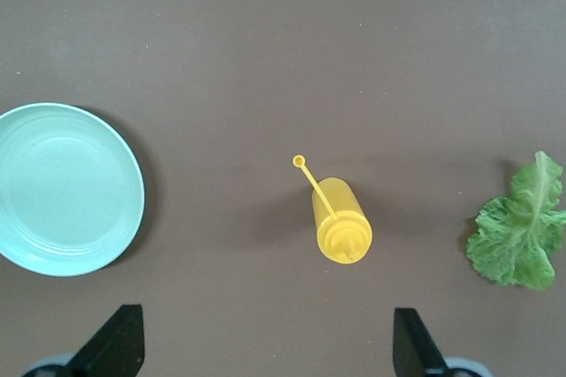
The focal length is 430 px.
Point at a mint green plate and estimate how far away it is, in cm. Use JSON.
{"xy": [54, 186], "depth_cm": 49.2}
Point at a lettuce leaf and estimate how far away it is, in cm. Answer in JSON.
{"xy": [520, 234], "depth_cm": 49.0}
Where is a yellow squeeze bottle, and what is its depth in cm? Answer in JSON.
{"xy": [344, 226], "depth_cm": 35.4}
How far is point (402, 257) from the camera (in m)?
0.517
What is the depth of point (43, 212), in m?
0.496
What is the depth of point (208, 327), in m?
0.529
